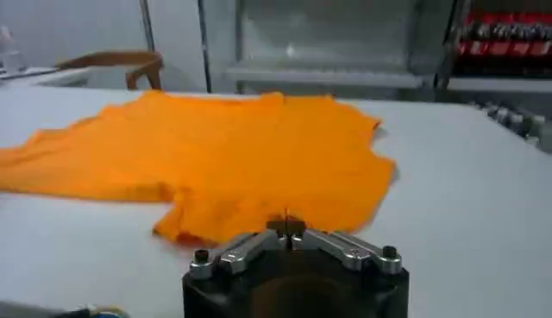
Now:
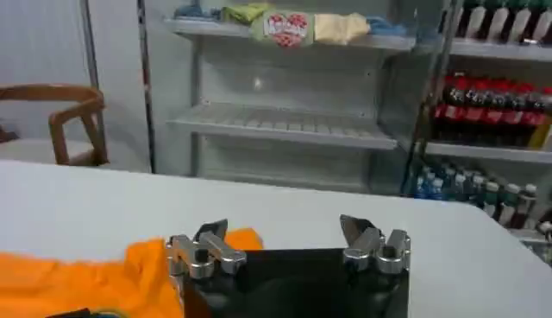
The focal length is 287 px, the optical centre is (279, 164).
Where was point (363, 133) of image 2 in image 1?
[392, 74]
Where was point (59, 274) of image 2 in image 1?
[195, 129]
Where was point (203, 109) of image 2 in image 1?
[248, 62]
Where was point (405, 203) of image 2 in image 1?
[412, 105]
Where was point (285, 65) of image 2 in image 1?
[319, 17]
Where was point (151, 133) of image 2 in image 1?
[209, 82]
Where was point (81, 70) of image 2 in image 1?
[138, 35]
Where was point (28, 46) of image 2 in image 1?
[97, 19]
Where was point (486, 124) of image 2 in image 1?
[511, 57]
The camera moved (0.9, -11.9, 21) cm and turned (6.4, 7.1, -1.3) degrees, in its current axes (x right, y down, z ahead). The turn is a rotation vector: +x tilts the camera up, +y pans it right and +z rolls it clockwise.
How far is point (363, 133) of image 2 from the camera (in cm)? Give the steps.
Match in image 1: (392, 74)
Lens distortion: small
Without the rotation = (392, 74) rotated by (-6.4, -7.1, 1.3) degrees = (352, 113)
Shift in y = 113 - 133 = -20 px
Pixels from centre = 113 - 164 = -51 px
Depth = (focal length * move down - pixels from centre * move ahead) / shift = (287 * (-11.9) - (-51) * 21) / (-20) = (-3415.3 - (-1071)) / (-20) = -2344.3 / (-20) = 117.2 cm
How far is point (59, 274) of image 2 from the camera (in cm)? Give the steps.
Match in image 1: (195, 129)
Lens distortion: small
Without the rotation = (195, 129) rotated by (-6.4, -7.1, 1.3) degrees = (156, 158)
Shift in y = 158 - 274 = -116 px
Pixels from centre = 158 - 164 = -6 px
Depth = (focal length * move down - pixels from centre * move ahead) / shift = (287 * (-11.9) - (-6) * 21) / (-116) = (-3415.3 - (-126)) / (-116) = -3289.3 / (-116) = 28.4 cm
